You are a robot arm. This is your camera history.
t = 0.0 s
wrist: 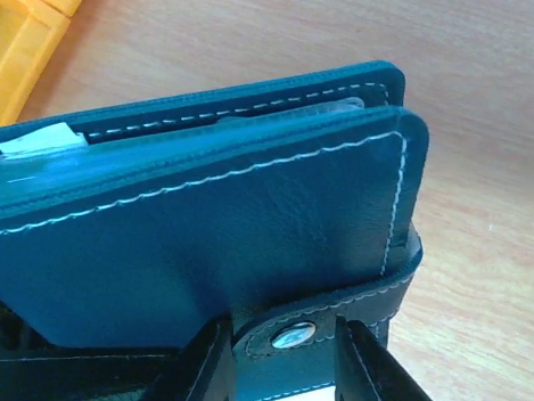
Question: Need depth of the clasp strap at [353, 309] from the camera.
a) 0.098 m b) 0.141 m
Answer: a

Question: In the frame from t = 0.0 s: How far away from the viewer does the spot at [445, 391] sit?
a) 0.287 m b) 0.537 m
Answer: a

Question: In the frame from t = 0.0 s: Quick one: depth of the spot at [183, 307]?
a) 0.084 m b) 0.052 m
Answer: a

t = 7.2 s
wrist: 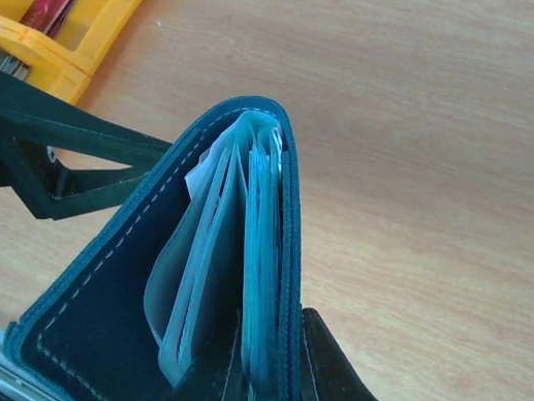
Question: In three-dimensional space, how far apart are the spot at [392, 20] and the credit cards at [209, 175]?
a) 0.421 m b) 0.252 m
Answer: a

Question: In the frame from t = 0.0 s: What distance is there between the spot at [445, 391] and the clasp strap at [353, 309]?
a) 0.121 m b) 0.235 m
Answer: b

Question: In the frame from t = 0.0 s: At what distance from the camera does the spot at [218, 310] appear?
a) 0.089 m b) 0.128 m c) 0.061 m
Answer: a

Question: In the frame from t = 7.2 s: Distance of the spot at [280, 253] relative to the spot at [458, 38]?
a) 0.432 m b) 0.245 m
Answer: a

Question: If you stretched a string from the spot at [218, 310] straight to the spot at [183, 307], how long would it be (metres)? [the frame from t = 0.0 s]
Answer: 0.008 m

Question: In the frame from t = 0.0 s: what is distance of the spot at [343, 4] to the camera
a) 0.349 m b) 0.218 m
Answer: a

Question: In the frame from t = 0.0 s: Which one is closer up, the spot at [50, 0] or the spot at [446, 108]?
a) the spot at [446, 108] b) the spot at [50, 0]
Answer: a

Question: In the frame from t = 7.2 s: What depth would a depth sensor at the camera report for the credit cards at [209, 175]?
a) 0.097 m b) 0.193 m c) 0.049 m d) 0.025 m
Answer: a

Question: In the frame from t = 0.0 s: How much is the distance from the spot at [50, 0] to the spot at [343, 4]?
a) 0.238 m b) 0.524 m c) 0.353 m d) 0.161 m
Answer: a

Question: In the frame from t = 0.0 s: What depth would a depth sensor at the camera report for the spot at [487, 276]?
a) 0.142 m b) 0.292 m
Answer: b

